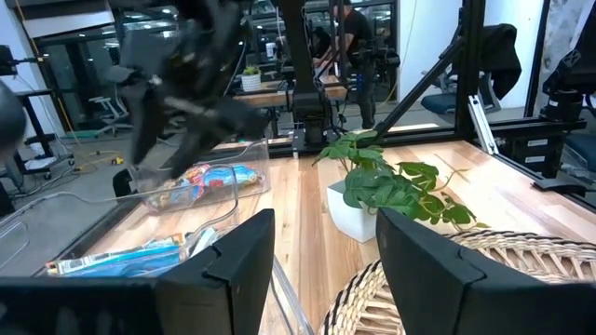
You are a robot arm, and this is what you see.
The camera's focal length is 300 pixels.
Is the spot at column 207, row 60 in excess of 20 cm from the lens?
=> Yep.
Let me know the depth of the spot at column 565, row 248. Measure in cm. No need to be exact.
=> ~33 cm.
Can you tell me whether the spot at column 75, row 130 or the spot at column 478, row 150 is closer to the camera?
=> The spot at column 478, row 150.
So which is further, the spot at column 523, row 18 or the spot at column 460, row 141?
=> The spot at column 523, row 18.
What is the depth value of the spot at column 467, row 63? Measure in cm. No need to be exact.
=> ~68 cm.
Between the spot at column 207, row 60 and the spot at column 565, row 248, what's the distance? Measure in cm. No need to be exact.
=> ~44 cm.
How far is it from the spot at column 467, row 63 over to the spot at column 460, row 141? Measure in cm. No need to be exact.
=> ~19 cm.
